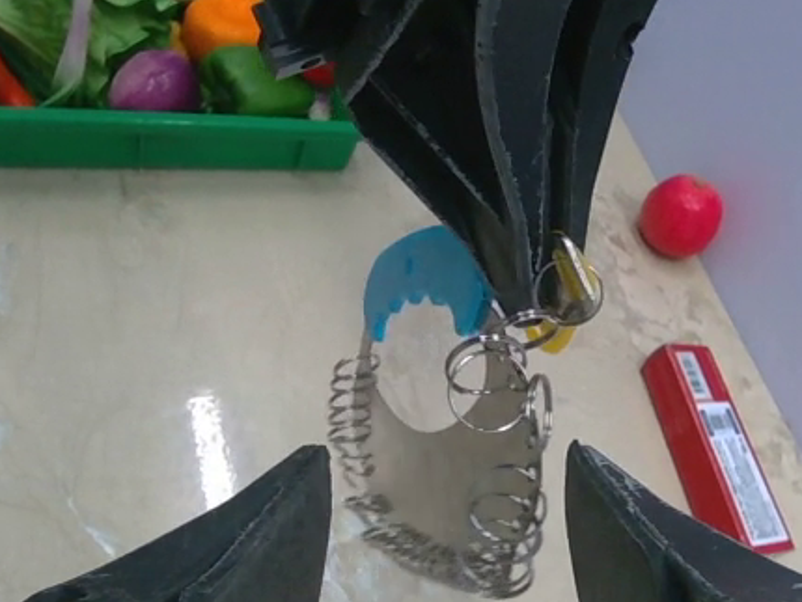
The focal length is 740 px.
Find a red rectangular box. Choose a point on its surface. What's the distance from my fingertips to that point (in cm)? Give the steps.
Where the fingertips would meet: at (446, 459), depth ≈ 14.9 cm
Red rectangular box: at (719, 466), depth ≈ 57.5 cm
Forward = object depth - fingertip depth = 57.5 - 14.9 = 42.6 cm
Right of the fingertips ≈ 21.0 cm
Down from the fingertips ≈ 5.8 cm
Distance = sqrt(forward^2 + right^2 + down^2) = sqrt(42.6^2 + 21.0^2 + 5.8^2) = 47.8 cm
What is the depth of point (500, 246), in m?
0.198
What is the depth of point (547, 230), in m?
0.188
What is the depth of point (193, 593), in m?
0.076
